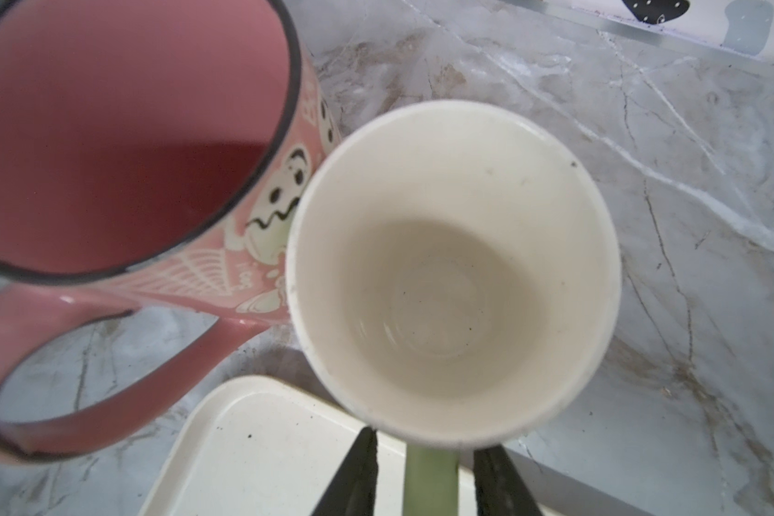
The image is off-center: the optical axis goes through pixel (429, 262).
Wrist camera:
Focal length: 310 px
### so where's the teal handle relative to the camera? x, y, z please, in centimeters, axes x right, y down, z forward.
(0.1, 4.6, 7.6)

